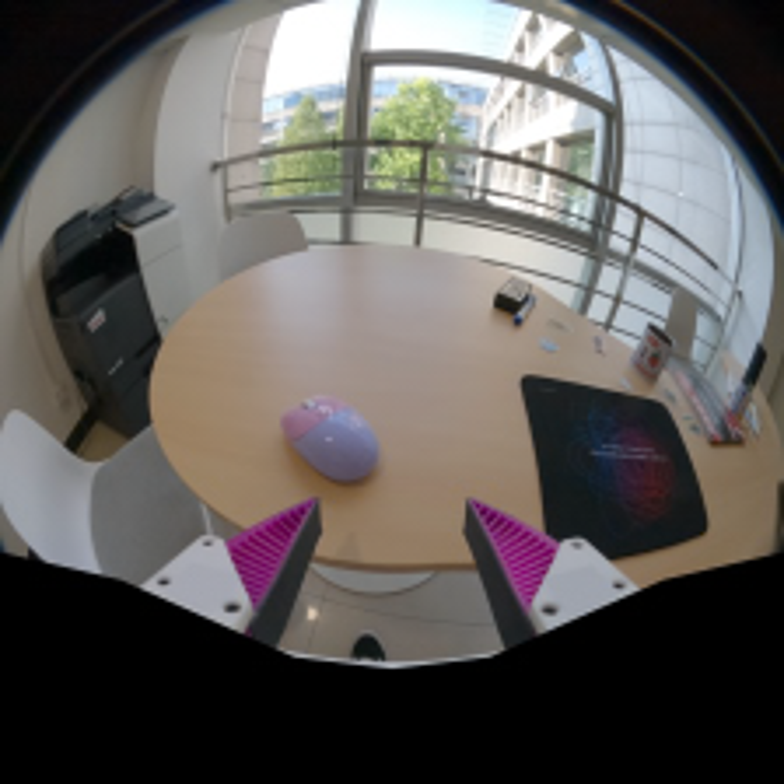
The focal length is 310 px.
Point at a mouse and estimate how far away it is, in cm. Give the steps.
Location: (334, 439)
Edges: (308, 462), (355, 414)
Apparent span = sqrt((355 - 308)**2 + (462 - 414)**2) = 67 px
True span ~ 5.7 cm
Depth = focal length * true span / apparent span = 310 * 5.7 / 67 = 26.4 cm
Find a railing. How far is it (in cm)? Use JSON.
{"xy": [568, 215], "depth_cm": 128.6}
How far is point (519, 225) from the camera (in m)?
1.423
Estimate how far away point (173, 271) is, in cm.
99.5
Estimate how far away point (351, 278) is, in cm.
59.2
